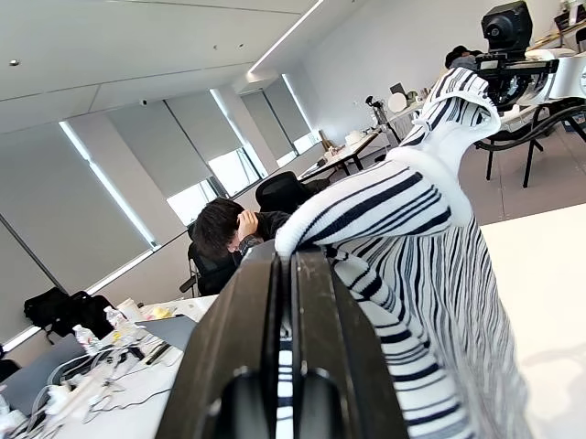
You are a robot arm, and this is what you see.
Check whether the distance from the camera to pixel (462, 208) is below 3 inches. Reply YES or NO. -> NO.
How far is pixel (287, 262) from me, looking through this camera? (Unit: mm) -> 84
